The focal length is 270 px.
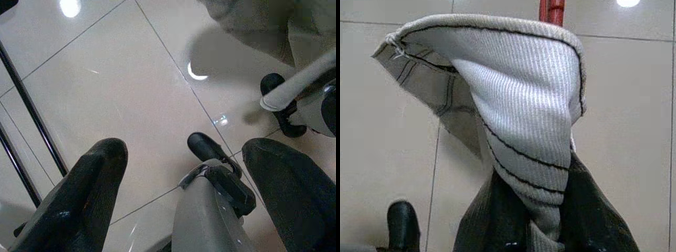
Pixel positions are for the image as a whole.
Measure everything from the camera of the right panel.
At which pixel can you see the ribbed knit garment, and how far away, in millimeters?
[519, 106], 60 millimeters

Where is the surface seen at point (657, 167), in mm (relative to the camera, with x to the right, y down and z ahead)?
(372, 104, 657)

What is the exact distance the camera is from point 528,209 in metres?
0.063

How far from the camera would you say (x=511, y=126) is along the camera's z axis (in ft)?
0.198

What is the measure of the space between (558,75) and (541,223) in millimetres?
34

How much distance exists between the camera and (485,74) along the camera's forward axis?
0.068 m

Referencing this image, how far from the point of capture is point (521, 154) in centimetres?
6.0

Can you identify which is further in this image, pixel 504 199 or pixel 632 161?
pixel 632 161

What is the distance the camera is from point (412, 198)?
653mm

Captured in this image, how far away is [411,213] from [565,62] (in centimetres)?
66.2

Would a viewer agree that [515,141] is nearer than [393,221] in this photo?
Yes

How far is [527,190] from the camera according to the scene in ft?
0.201

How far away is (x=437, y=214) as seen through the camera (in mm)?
643

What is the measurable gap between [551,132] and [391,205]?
2.239 ft

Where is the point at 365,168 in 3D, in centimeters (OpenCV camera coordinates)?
(-35.6, 10.7, 67.0)

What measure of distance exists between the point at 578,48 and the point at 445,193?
0.635 m

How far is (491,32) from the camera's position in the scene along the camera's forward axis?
6.5cm
